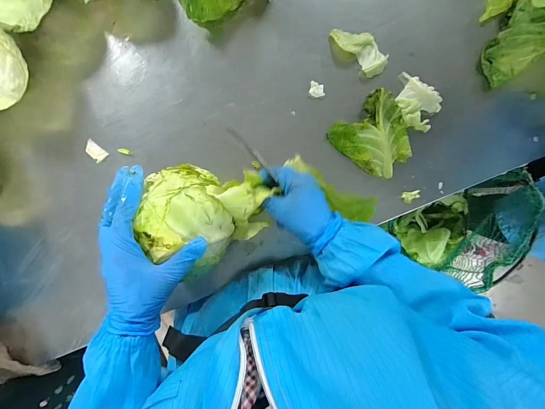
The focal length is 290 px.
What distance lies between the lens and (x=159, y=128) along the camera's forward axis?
0.451 m

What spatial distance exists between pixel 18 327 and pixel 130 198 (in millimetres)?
378

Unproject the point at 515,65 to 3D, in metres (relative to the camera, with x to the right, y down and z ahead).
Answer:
(0.352, -0.201, 0.424)

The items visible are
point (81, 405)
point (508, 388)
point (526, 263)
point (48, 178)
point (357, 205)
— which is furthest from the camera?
point (526, 263)

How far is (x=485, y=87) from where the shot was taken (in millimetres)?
439

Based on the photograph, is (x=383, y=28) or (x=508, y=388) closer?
(x=508, y=388)

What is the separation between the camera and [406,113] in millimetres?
426

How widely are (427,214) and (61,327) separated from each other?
0.868m

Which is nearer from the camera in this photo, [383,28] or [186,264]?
[186,264]

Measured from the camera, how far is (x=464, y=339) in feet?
0.814

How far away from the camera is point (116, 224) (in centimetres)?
30.6

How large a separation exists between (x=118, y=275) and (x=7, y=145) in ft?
1.131

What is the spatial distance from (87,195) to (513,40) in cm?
66.9

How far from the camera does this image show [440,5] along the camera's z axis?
0.439 meters

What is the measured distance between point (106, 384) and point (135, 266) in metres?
0.110

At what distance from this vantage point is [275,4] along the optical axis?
0.440m

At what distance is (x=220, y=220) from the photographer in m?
0.350

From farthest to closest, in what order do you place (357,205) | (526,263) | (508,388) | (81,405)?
(526,263) → (357,205) → (81,405) → (508,388)

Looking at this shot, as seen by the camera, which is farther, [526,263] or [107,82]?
[526,263]

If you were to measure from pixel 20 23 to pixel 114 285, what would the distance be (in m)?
0.396

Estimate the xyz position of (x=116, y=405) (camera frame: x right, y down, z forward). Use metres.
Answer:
(-0.144, 0.186, 0.272)

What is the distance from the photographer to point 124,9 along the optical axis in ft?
1.465

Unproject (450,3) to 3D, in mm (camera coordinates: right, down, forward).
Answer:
(267, -301, 439)
